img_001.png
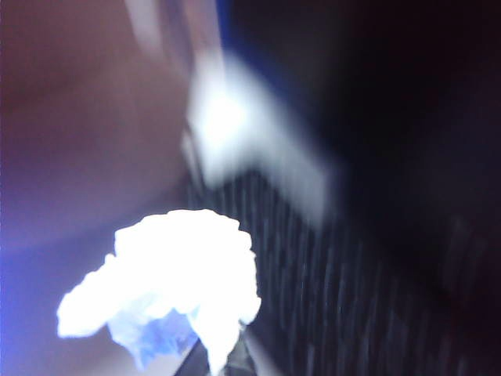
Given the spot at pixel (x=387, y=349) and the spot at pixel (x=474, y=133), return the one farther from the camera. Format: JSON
{"answer": "spot at pixel (x=387, y=349)"}

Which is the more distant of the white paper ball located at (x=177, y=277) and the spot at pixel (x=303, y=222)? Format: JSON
{"answer": "spot at pixel (x=303, y=222)"}

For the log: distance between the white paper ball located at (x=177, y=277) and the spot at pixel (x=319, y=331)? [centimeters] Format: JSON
{"answer_cm": 26.6}

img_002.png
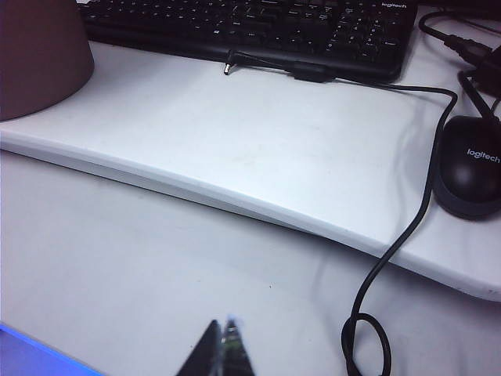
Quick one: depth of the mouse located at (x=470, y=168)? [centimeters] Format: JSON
{"answer_cm": 23.6}

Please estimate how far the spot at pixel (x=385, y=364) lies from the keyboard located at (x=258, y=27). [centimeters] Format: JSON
{"answer_cm": 36.9}

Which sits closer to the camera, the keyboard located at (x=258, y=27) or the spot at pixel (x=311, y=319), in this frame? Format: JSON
{"answer": "spot at pixel (x=311, y=319)"}

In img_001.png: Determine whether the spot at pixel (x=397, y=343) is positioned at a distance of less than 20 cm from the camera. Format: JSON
{"answer": false}

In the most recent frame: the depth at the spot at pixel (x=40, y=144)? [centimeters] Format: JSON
{"answer_cm": 34.6}

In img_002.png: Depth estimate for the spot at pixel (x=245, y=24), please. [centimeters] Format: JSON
{"answer_cm": 42.9}

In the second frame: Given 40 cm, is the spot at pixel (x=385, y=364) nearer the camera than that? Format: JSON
{"answer": true}

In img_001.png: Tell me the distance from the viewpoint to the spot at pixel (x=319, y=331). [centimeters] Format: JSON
{"answer_cm": 33.7}

